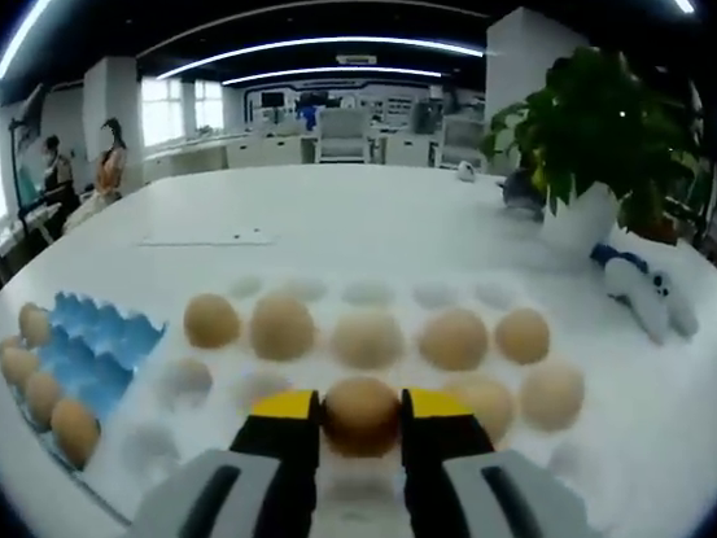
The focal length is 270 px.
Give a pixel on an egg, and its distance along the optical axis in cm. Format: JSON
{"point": [361, 414], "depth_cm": 9.9}
